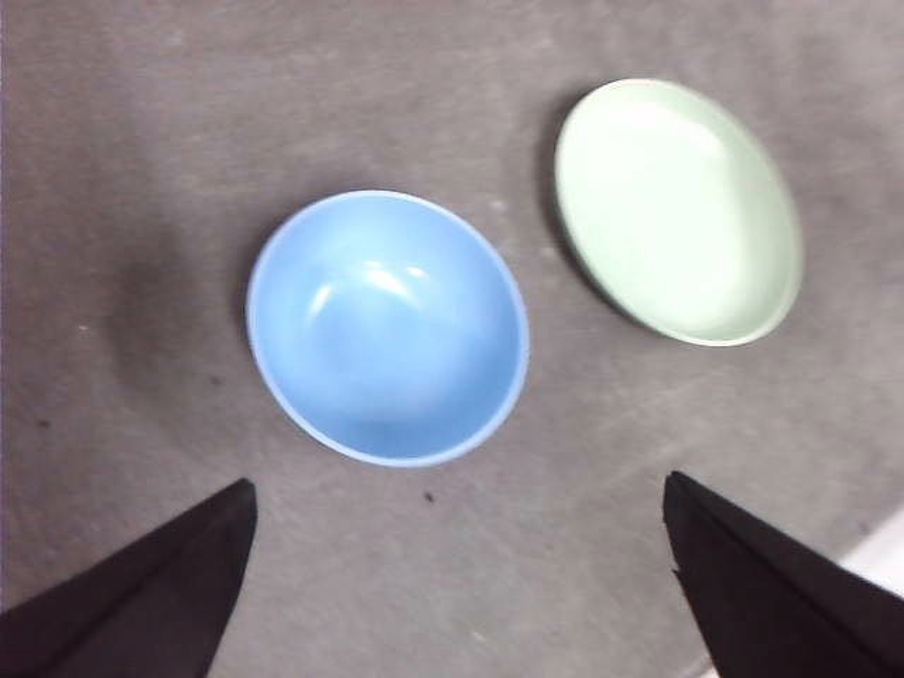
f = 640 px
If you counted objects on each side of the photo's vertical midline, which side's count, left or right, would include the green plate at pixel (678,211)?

right

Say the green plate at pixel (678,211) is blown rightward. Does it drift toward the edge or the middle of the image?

the edge

